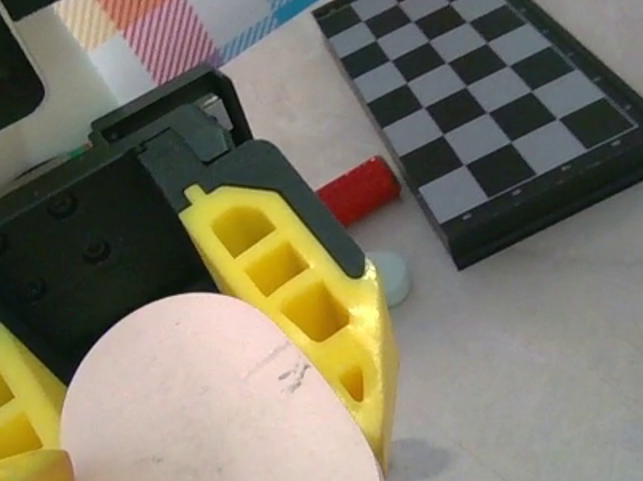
does the case located at <227, 477> sit further than 190 millimeters away from the lens
(yes/no)
=> no
Give the 3D distance separating the spot at pixel <23, 302> and the case located at <227, 477>.
=> 77 millimeters
Quick one: depth of the spot at pixel <495, 397>?
=> 407 millimeters
Depth estimate for the spot at pixel <543, 21>, please.
=> 542 millimeters
Can you tell if the spot at pixel <547, 272> is more than 190 millimeters away from the camera? (yes/no)
=> yes
Give the depth of the spot at pixel <373, 253> relative to the camera.
=> 486 millimeters
Need depth of the spot at pixel <535, 411> from the camera.
=> 392 millimeters
